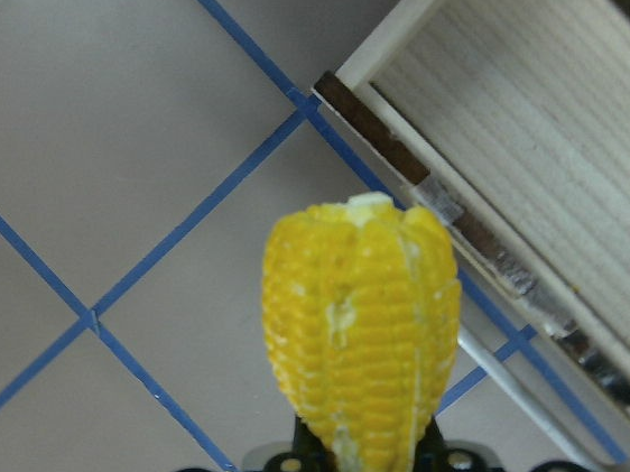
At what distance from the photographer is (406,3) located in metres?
0.251

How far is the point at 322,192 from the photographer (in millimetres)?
407

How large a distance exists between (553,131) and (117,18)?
0.315 meters

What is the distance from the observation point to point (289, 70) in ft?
1.271

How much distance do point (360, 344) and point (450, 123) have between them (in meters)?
0.210

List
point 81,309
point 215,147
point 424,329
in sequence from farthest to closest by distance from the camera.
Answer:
point 81,309, point 215,147, point 424,329

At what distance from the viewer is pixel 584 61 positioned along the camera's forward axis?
28.2 centimetres

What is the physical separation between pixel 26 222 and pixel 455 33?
1.163 feet

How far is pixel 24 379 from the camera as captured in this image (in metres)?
0.451

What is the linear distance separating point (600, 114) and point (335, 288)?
24.3cm

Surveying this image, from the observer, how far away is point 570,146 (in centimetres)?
29.1

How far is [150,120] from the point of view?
40.3cm

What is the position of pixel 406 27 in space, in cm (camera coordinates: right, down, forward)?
(4.5, -10.2, 25.5)

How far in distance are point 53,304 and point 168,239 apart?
11.3 centimetres

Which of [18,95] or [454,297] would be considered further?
[18,95]

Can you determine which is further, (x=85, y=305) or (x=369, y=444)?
(x=85, y=305)

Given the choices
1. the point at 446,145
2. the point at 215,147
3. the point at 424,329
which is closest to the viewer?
the point at 424,329

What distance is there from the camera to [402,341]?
11.6 centimetres

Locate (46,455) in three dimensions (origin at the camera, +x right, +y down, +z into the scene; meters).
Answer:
(-0.233, 0.191, 0.460)

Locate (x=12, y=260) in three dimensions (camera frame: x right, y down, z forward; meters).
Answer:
(-0.246, 0.020, 0.431)

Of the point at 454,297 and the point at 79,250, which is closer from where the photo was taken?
the point at 454,297

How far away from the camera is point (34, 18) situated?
0.395 metres

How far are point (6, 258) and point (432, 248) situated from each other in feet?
1.368
